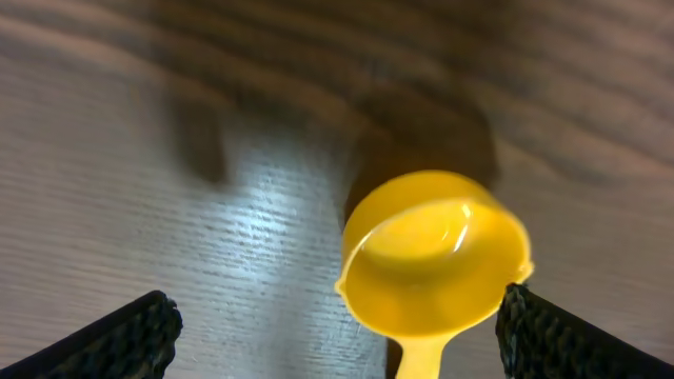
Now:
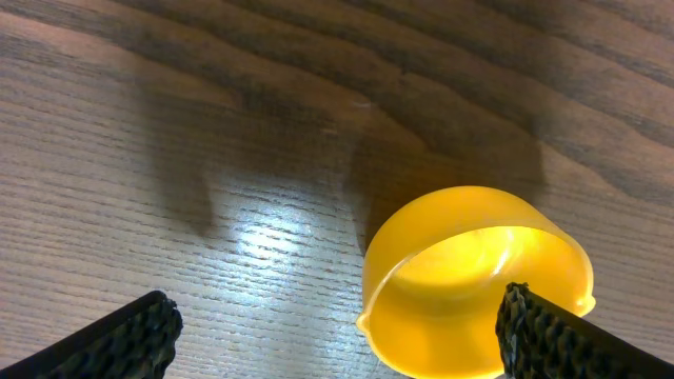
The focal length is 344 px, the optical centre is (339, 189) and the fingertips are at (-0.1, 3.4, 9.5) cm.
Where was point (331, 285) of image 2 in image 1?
[315, 261]
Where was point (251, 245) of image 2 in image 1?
[245, 226]
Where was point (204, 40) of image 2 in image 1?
[202, 47]
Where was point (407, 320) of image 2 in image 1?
[379, 289]
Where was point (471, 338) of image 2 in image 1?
[437, 305]
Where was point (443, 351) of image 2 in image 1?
[413, 316]
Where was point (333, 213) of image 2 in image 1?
[315, 198]
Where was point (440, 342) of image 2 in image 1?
[409, 308]
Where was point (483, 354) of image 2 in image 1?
[447, 318]
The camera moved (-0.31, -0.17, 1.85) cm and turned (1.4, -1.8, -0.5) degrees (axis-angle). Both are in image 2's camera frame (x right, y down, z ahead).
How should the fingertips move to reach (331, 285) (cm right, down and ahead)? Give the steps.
In image 1: (315, 261)
Lens distortion: small, but the shift is too small to rely on once the turn is undone
Estimated depth: about 12.8 cm
Right of the camera = (x - centre x) * depth / focal length = (331 - 339) * 12.8 / 344 = -0.3 cm
Down from the camera = (y - centre y) * depth / focal length = (285 - 189) * 12.8 / 344 = 3.6 cm
Offset = (right, down, depth) - fingertips = (-0.3, 3.6, 12.8) - (-0.1, 3.4, 9.5) = (-0.2, 0.2, 3.3) cm
Would the fingertips close on that exact spot? no
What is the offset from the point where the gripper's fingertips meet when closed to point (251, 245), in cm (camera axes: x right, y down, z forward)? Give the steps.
In image 1: (245, 226)
Lens distortion: small
Corrected for the turn = (245, 226) rotated by (-1.4, 1.8, 0.5) degrees = (256, 233)
Parallax in y = 233 - 245 = -12 px
Pixels from centre = 233 - 189 = 44 px
Depth = (focal length * move down - pixels from centre * move ahead) / parallax = (344 * (-0.17) - 44 * 1.85) / (-12) = (-58.48 - 81.4) / (-12) = -139.88 / (-12) = 11.7 cm
Right of the camera = (x - centre x) * depth / focal length = (251 - 339) * 11.7 / 344 = -3.0 cm
Down from the camera = (y - centre y) * depth / focal length = (245 - 189) * 11.7 / 344 = 1.9 cm
Offset = (right, down, depth) - fingertips = (-3.0, 1.9, 11.7) - (-0.1, 3.4, 9.5) = (-2.9, -1.5, 2.2) cm
Would the fingertips close on that exact spot? no
